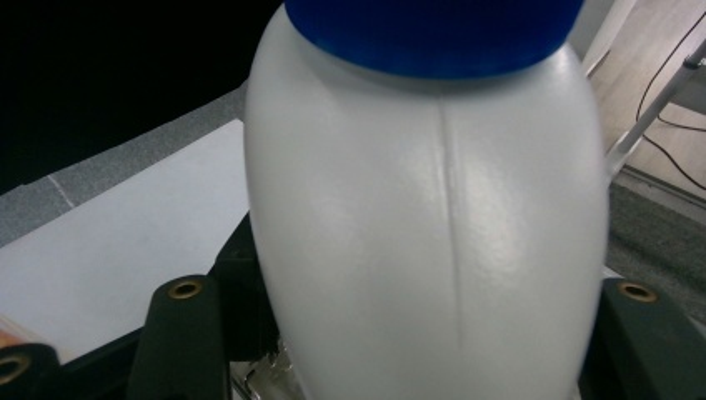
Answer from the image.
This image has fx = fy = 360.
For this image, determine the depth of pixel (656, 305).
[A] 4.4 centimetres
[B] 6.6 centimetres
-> B
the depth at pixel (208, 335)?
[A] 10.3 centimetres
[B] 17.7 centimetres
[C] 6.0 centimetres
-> C
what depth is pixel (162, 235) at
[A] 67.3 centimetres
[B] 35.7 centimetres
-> B
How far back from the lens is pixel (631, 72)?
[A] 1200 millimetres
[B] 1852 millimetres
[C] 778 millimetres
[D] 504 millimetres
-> B
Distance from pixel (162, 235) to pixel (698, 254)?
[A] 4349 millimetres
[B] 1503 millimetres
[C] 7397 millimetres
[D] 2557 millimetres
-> B
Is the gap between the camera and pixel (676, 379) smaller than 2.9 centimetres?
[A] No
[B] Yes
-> A
